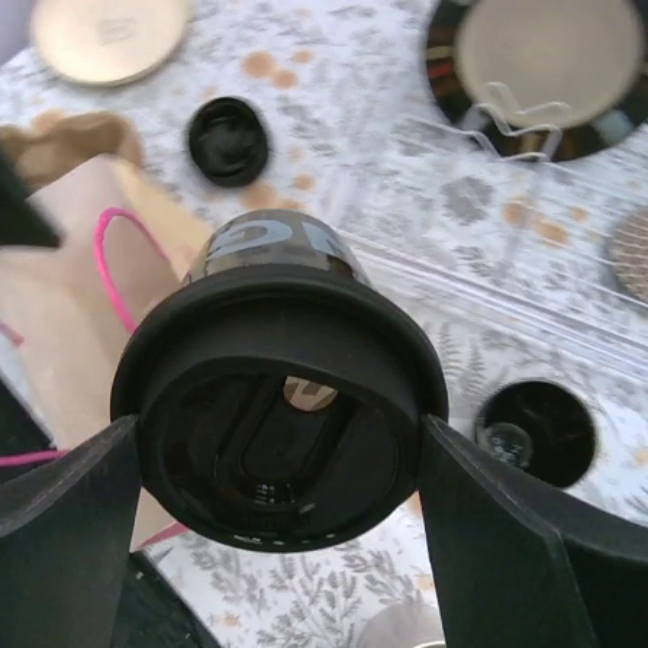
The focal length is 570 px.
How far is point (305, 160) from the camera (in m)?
0.646
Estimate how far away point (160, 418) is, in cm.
13.3
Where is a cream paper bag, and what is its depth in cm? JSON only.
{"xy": [48, 296], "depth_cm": 38.3}
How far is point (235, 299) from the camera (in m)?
0.132
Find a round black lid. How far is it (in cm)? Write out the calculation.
Position in the image: (229, 144)
Edges: (229, 97), (229, 186)
Size in the image = 186 - 97 = 89 px
Physical size ≈ 9.4 cm
Distance = focal length × physical size / size in the image = 570 × 9.4 / 89 = 60.2 cm
